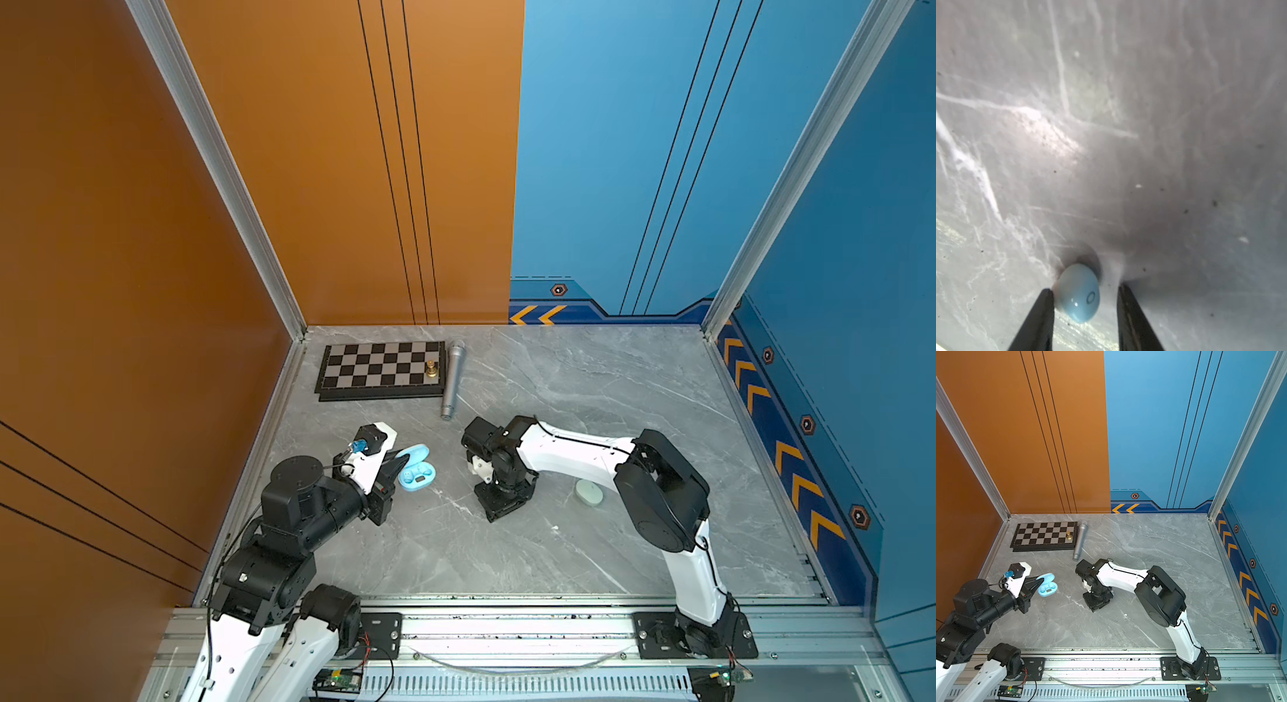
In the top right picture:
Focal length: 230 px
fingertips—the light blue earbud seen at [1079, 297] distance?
1.0 cm.
